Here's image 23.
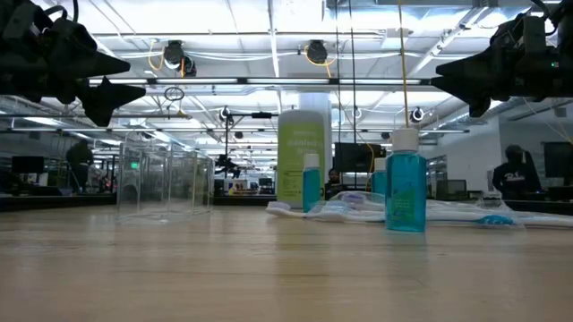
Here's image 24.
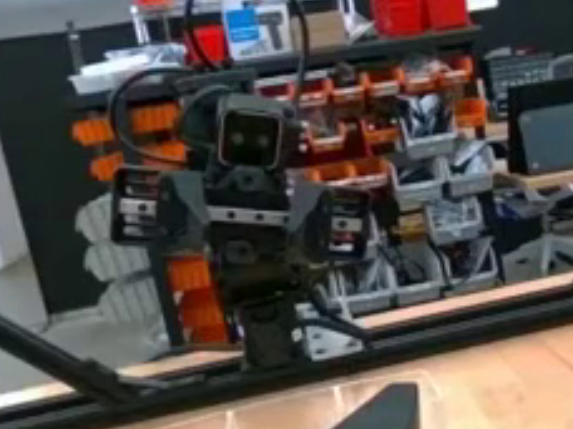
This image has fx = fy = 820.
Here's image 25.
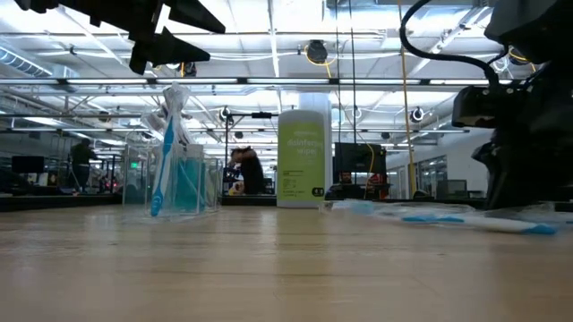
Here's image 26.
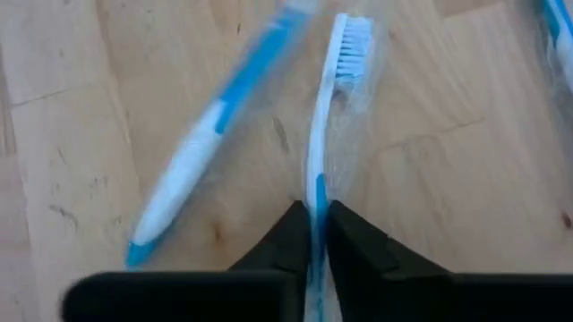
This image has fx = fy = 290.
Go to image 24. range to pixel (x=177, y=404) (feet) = 2.5
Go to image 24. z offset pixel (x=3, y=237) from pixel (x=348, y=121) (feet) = 9.0
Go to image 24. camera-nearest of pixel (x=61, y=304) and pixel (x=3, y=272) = pixel (x=61, y=304)
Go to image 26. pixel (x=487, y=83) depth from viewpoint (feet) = 0.3
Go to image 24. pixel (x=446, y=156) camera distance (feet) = 7.4
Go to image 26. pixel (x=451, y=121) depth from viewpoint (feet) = 0.3
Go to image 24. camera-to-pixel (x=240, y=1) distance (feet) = 9.3
